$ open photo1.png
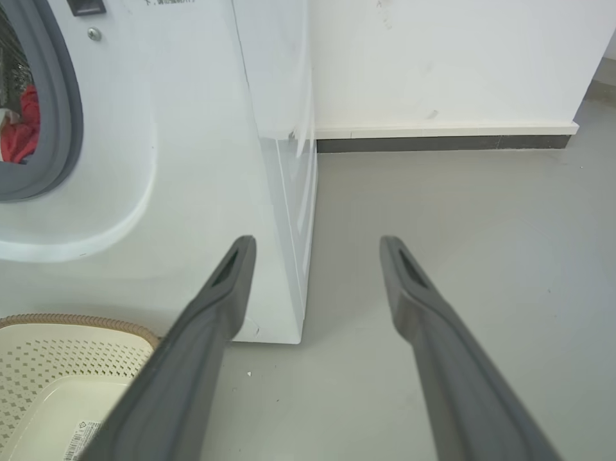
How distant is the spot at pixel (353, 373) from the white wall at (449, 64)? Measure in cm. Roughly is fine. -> 72 cm
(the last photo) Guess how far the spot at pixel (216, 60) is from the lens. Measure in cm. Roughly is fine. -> 20 cm
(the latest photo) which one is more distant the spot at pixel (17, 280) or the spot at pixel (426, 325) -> The spot at pixel (17, 280)
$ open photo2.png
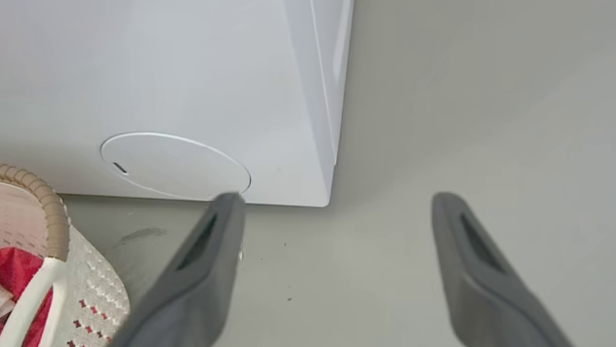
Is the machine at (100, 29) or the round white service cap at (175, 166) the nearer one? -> The machine
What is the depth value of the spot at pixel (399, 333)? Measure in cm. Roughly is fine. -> 39 cm
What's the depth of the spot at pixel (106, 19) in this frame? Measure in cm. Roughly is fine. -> 24 cm
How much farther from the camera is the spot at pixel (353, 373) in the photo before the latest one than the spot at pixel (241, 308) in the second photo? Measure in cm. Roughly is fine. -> 7 cm
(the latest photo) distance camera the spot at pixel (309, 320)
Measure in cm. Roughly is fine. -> 40 cm
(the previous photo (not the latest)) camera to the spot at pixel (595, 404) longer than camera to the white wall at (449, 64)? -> No
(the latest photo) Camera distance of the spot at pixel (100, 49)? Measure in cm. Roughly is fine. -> 26 cm
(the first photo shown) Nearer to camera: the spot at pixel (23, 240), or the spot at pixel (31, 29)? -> The spot at pixel (31, 29)
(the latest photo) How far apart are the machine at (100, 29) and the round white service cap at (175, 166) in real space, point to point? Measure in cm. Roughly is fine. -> 15 cm
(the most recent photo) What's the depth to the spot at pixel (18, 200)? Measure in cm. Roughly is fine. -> 35 cm
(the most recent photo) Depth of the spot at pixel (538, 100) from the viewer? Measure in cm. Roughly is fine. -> 48 cm
